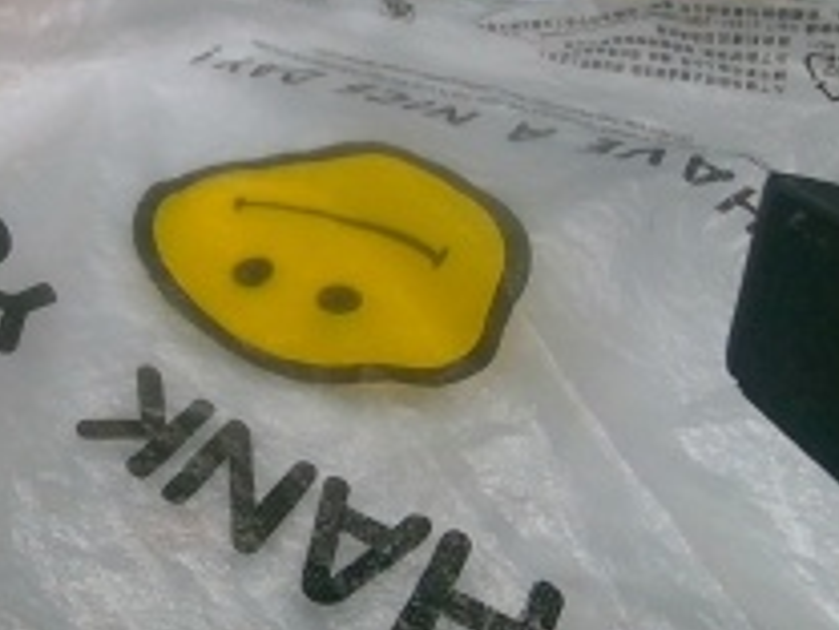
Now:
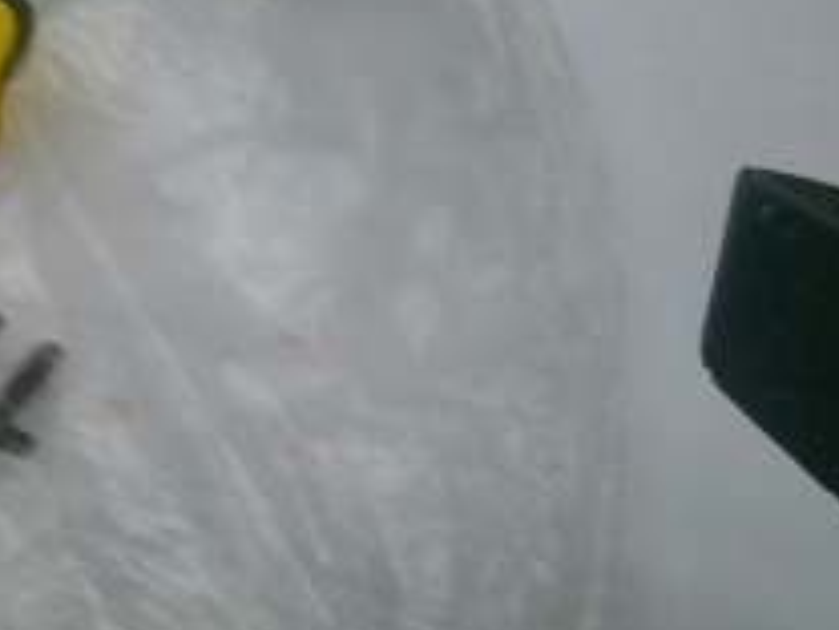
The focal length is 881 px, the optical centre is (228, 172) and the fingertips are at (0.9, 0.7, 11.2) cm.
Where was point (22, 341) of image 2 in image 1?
[586, 625]
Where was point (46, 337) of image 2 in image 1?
[611, 625]
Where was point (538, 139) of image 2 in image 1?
out of view
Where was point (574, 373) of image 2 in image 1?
out of view
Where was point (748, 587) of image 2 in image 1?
out of view
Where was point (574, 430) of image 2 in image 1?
out of view
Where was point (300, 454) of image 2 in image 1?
out of view
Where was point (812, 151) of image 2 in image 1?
out of view
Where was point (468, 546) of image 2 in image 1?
out of view
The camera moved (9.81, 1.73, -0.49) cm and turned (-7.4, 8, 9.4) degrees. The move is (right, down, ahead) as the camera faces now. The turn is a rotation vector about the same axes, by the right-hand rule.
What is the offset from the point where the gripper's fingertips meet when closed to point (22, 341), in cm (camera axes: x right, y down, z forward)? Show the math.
Same point in image 1: (586, 625)
Lens distortion: small
Corrected for the turn = (586, 625) rotated by (7.4, -8, -9.4) degrees = (489, 425)
Shift in x = 489 - 22 = 467 px
Pixels from centre = 489 - 228 = 261 px
Depth = (focal length · move right - pixels from centre · move ahead) / shift = (881 · 9.81 - 261 · (-0.49)) / 467 = (8642.61 - (-127.89)) / 467 = 8770.5 / 467 = 18.8 cm
Right of the camera = (x - centre x) · depth / focal length = (22 - 228) · 18.8 / 881 = -4.4 cm
Down from the camera = (y - centre y) · depth / focal length = (341 - 172) · 18.8 / 881 = 3.6 cm
Offset = (right, down, depth) - fingertips = (-4.4, 3.6, 18.8) - (0.9, 0.7, 11.2) = (-5.3, 2.9, 7.6) cm
Is that point where the fingertips would close? no
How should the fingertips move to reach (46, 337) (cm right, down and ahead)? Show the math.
Same point in image 1: (611, 625)
Lens distortion: small
Corrected for the turn = (611, 625) rotated by (7.4, -8, -9.4) degrees = (510, 420)
Shift in x = 510 - 46 = 464 px
Pixels from centre = 510 - 228 = 282 px
Depth = (focal length · move right - pixels from centre · move ahead) / shift = (881 · 9.81 - 282 · (-0.49)) / 464 = (8642.61 - (-138.18)) / 464 = 8780.79 / 464 = 18.9 cm
Right of the camera = (x - centre x) · depth / focal length = (46 - 228) · 18.9 / 881 = -3.9 cm
Down from the camera = (y - centre y) · depth / focal length = (337 - 172) · 18.9 / 881 = 3.5 cm
Offset = (right, down, depth) - fingertips = (-3.9, 3.5, 18.9) - (0.9, 0.7, 11.2) = (-4.8, 2.8, 7.7) cm
Is that point where the fingertips would close? no
